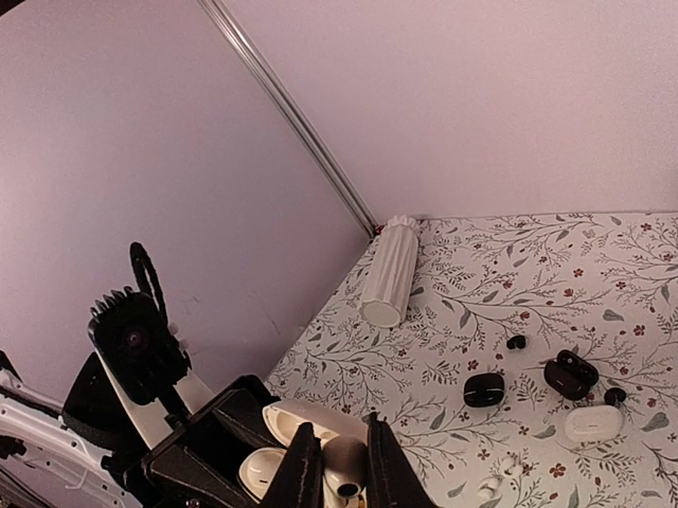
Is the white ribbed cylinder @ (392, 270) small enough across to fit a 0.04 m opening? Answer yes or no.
no
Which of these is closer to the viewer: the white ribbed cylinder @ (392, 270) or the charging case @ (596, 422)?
charging case
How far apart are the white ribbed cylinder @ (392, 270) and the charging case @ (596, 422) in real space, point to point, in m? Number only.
0.414
